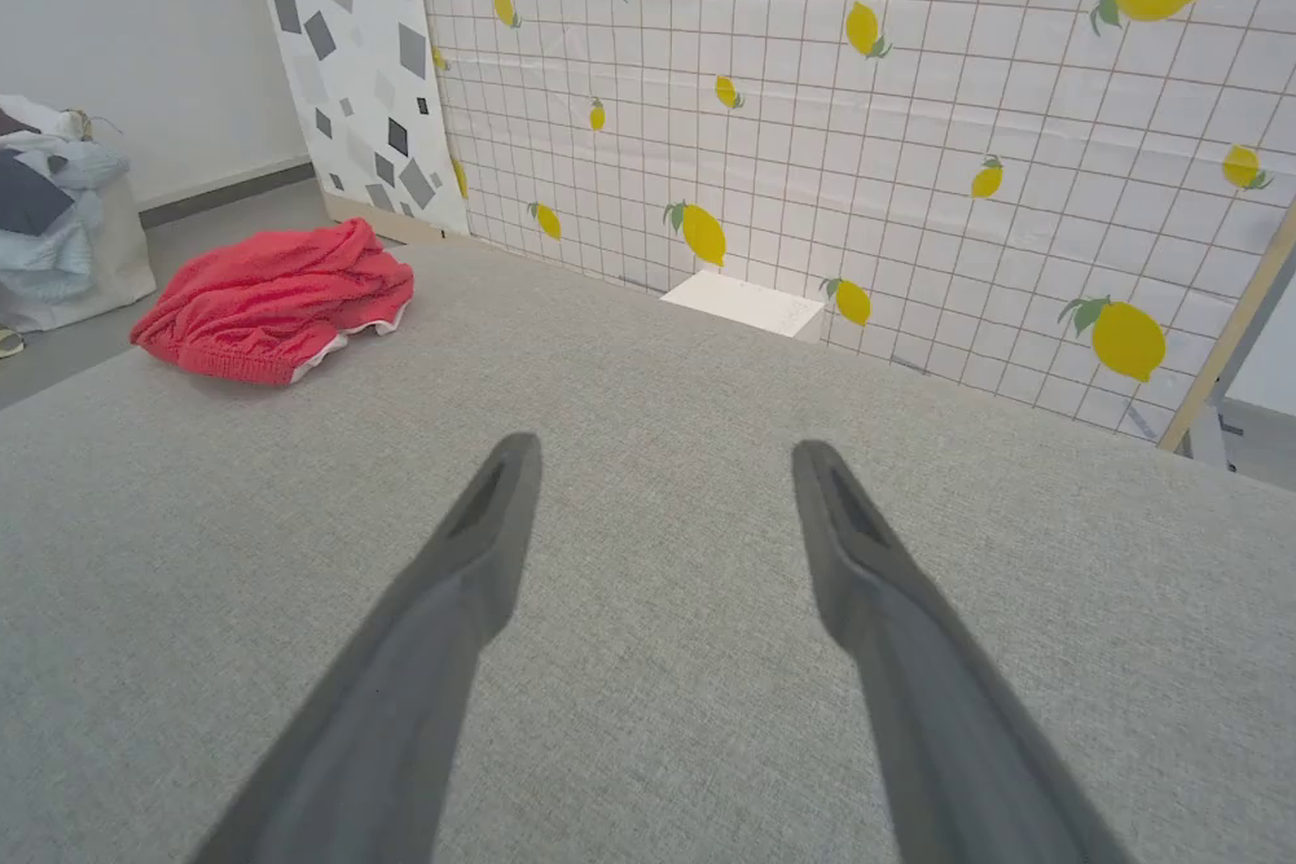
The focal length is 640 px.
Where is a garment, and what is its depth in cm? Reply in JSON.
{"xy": [262, 305], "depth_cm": 38.4}
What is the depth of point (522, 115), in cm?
109.7
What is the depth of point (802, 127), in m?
0.84
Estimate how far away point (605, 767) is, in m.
0.21
